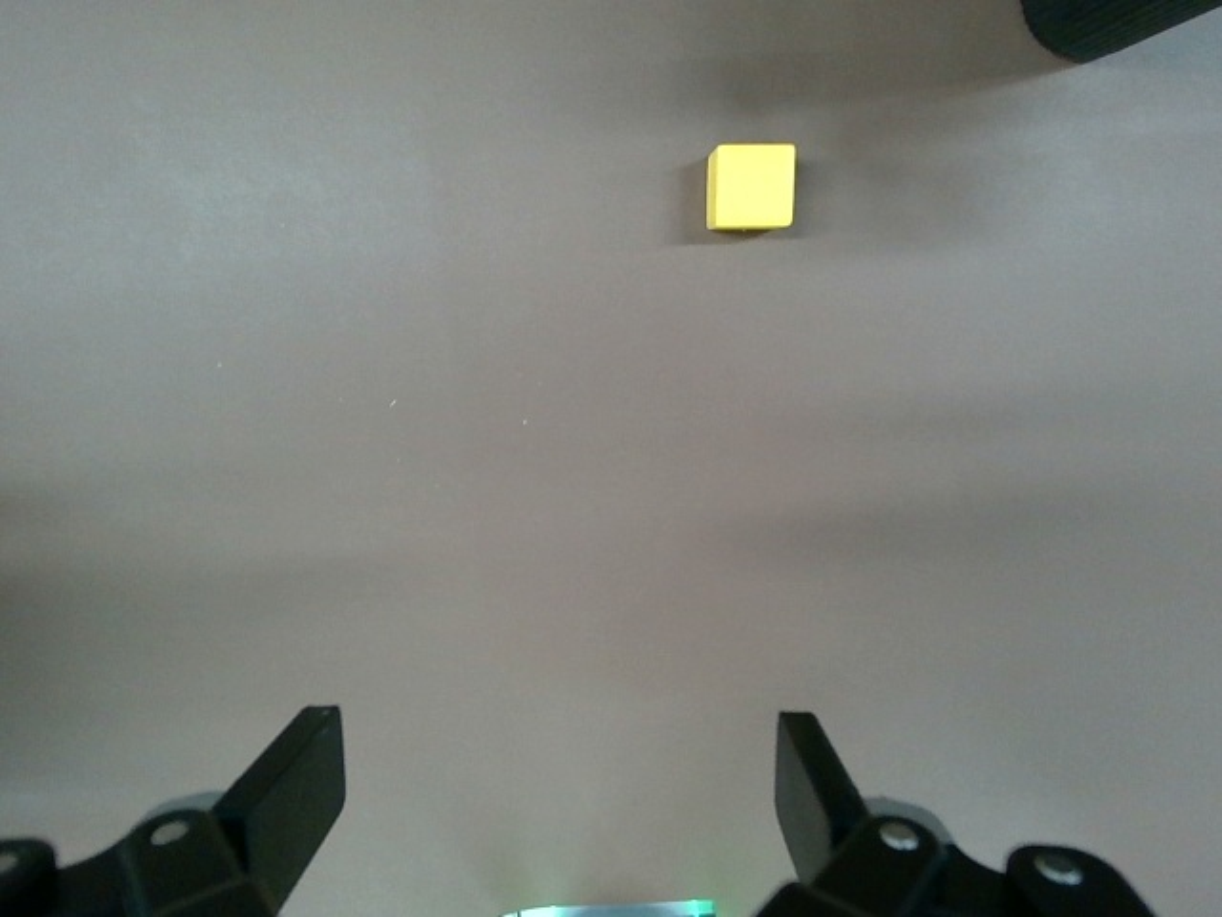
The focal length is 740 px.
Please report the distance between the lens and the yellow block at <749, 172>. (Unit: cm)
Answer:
Somewhere near 46.7 cm.
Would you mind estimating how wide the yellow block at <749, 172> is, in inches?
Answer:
roughly 2.2 in
